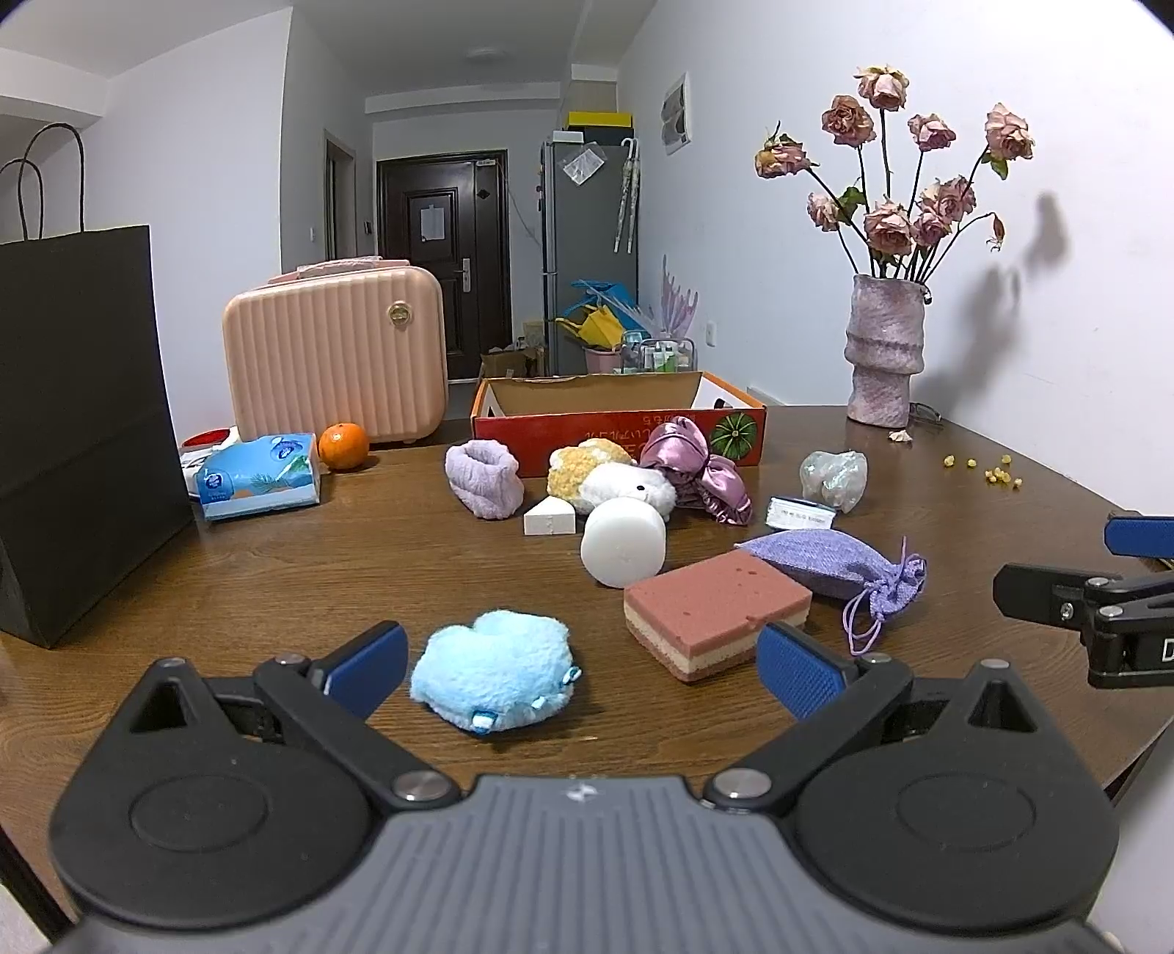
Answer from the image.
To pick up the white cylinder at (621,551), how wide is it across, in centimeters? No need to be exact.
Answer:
6 cm.
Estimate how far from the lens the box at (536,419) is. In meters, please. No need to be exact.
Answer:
0.57 m.
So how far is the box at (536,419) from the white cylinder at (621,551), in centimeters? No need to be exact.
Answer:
24 cm.
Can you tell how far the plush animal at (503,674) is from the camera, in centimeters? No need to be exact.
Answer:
26 cm.
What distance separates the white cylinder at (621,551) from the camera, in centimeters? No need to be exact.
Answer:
38 cm.
